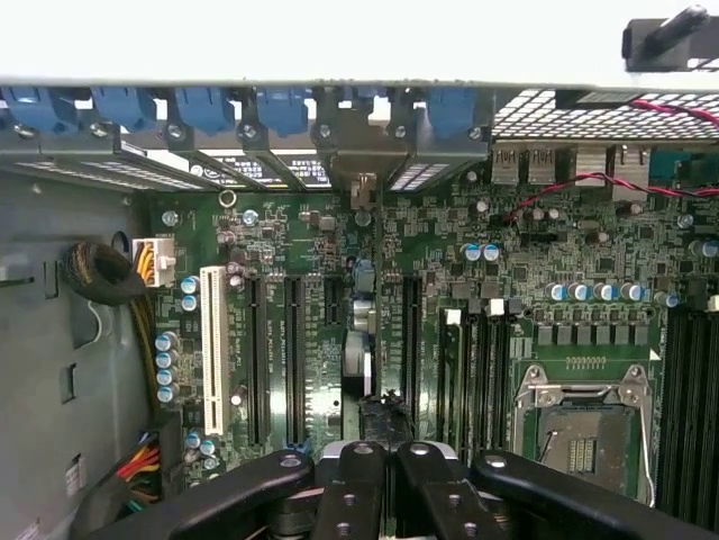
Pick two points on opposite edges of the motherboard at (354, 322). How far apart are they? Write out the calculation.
Actual size ≈ 27.4 cm
Edge pixels: (156, 314), (667, 335)
Size in the image = √((667 − 156)² + (335 − 314)²) = 511 px
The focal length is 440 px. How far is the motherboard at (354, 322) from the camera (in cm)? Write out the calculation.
Depth = focal length × actual size / size in the image = 440 × 27.4 / 511 = 23.6 cm
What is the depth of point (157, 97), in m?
0.12
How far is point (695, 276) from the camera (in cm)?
23.5
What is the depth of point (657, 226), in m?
0.23
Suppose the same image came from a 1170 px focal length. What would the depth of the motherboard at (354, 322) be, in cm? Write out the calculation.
Depth = focal length × actual size / size in the image = 1170 × 27.4 / 511 = 62.7 cm
